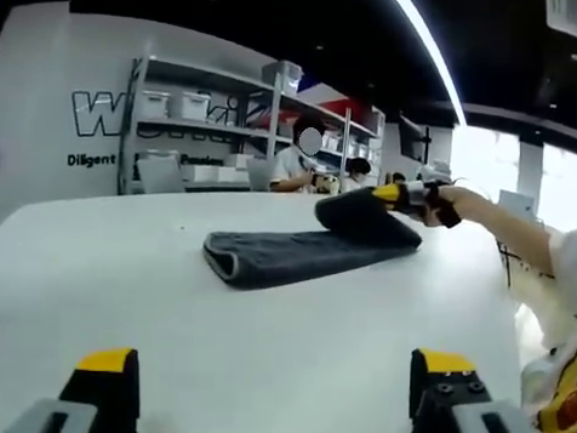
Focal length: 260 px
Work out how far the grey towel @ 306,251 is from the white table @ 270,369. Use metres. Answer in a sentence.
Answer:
The estimated distance from the white table @ 270,369 to the grey towel @ 306,251 is 0.238 m.
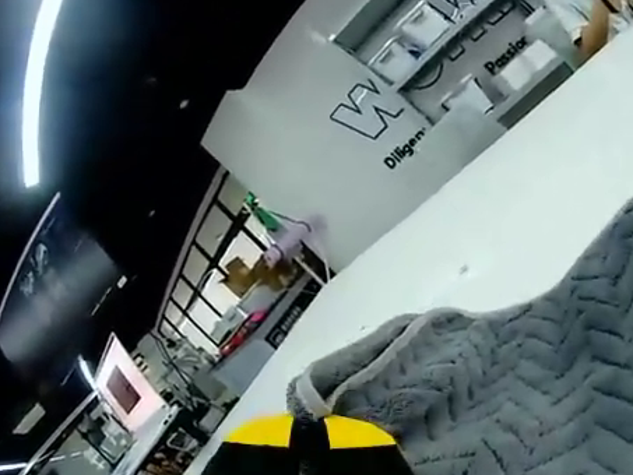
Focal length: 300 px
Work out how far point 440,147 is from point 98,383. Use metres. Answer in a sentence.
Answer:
The estimated distance from point 98,383 to point 440,147 is 1.643 m.
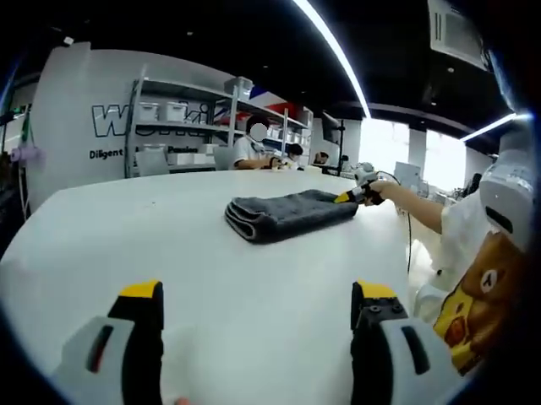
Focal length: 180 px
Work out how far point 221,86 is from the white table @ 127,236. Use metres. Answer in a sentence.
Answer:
The estimated distance from the white table @ 127,236 to point 221,86 is 3.607 m.
